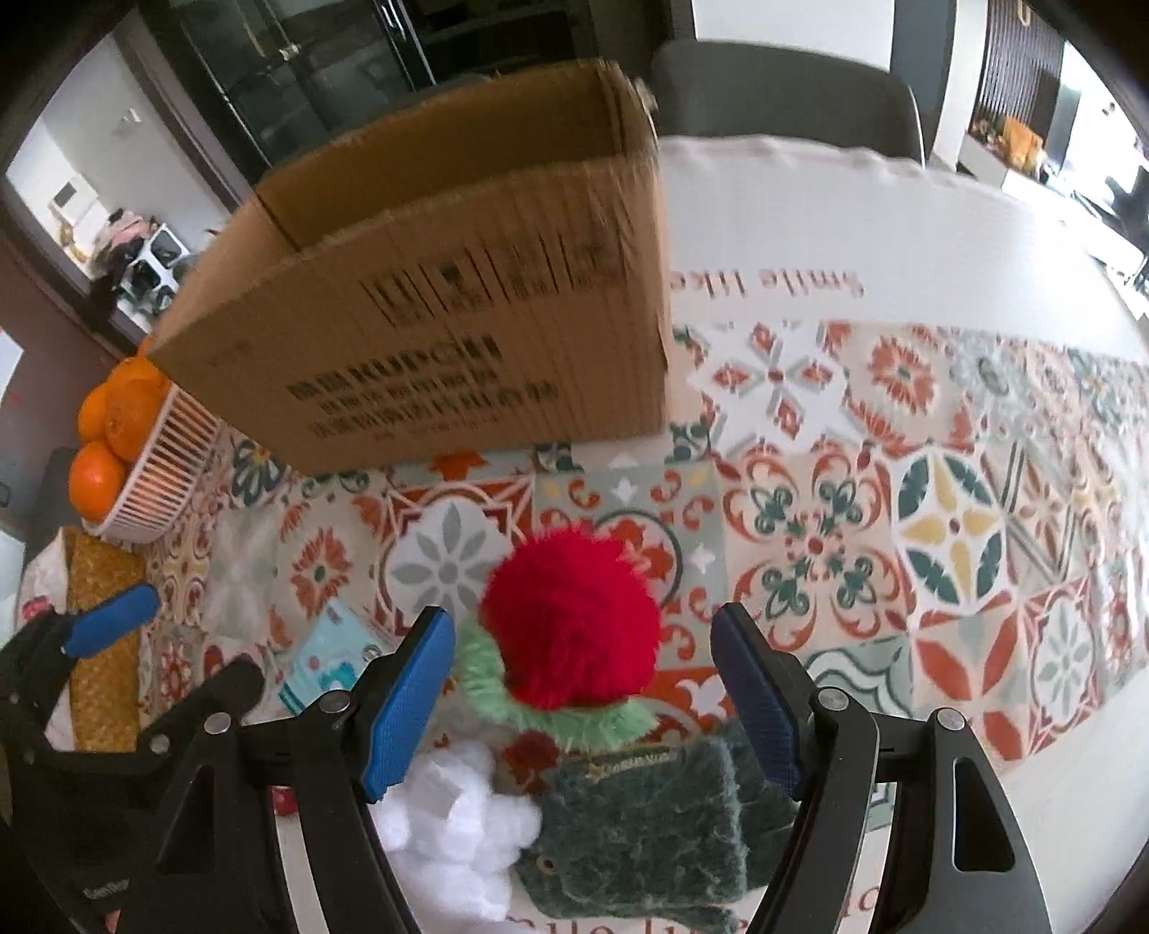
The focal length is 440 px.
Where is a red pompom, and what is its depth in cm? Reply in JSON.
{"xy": [568, 611], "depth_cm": 13.9}
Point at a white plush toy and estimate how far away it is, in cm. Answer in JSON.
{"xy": [452, 838], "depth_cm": 12.0}
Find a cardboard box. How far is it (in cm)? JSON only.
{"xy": [452, 276], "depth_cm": 12.1}
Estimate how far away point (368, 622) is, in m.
0.21
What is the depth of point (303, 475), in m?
0.27
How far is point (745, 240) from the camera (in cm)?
27.5
